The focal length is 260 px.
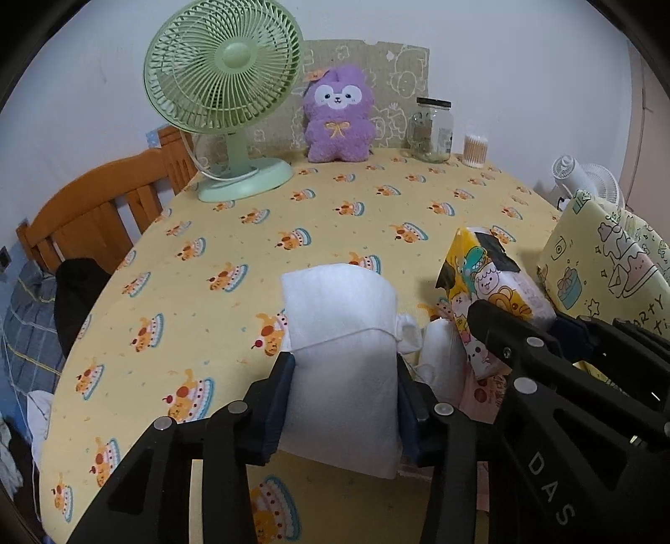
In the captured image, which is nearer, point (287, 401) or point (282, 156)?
point (287, 401)

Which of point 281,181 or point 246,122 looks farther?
point 281,181

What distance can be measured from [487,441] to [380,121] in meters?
0.63

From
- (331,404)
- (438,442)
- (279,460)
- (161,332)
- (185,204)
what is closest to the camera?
(438,442)

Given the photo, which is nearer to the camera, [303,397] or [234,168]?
[303,397]

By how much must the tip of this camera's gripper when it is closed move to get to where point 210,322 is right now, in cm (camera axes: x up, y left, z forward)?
(1.2, 9.8, 5.0)

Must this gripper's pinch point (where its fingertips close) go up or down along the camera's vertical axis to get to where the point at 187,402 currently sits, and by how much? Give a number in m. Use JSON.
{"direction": "down", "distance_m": 0.035}

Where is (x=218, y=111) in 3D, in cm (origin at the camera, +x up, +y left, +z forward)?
(22.4, 14.7, 23.4)

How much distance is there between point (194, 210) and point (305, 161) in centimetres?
25.1

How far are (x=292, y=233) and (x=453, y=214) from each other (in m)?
0.20

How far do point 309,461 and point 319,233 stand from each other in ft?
0.69

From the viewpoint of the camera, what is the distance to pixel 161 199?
0.54m

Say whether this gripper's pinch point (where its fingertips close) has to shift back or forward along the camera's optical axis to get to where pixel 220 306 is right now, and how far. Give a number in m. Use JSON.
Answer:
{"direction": "forward", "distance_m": 0.062}

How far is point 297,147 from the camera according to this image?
0.53 meters

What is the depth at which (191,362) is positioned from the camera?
0.15 m

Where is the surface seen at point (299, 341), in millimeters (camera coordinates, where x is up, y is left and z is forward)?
(-22, 17, 114)

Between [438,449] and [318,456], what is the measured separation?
5.1 cm

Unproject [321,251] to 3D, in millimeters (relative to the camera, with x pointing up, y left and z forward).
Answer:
(38, 16, 238)

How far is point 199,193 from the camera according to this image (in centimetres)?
37.5

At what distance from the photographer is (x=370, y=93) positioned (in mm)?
404

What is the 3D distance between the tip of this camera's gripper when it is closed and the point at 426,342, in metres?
0.06

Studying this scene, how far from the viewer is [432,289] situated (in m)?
0.20

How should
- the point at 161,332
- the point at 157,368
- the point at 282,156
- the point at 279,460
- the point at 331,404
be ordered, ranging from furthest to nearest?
the point at 282,156 > the point at 161,332 > the point at 157,368 > the point at 279,460 > the point at 331,404

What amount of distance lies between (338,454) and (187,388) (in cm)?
11.4

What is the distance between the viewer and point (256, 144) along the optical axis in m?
0.51

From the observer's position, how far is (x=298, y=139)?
51.5 cm

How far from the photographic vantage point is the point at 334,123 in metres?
0.41
